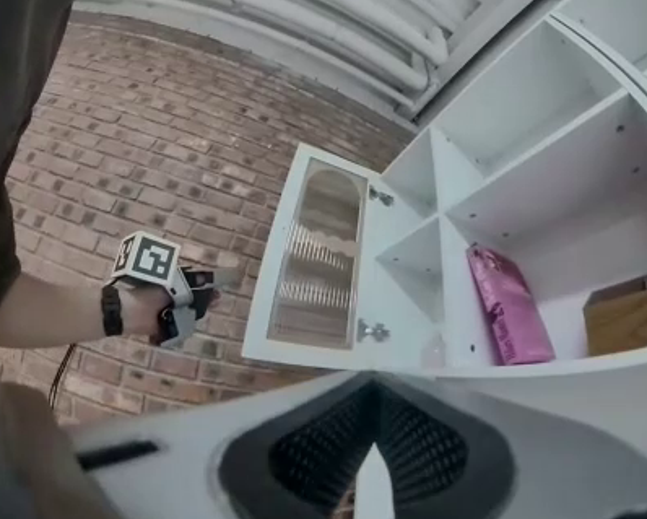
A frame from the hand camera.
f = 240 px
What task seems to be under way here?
Opening or closing a cabinet door, or handling items in the cabinet
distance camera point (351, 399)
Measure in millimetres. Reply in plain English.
Point (351, 399) is at a depth of 89 mm.
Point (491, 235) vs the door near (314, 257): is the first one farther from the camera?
No
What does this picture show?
A wide-angle view from a gripper shows a white cabinet holding a pink package and a brown box, with its glass-paned door open and a person's arm with a black wristband at the left.
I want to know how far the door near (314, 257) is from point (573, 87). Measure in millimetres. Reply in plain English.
Going straight from the door near (314, 257) to point (573, 87) covers 806 mm.
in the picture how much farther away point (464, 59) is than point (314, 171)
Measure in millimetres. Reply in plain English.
Along the optical axis, point (464, 59) is offset behind point (314, 171) by 169 mm.
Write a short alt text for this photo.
A white cabinet with an open glass-paned door stands near a brick surface, with a person's arm holding a marked gripper device nearby.
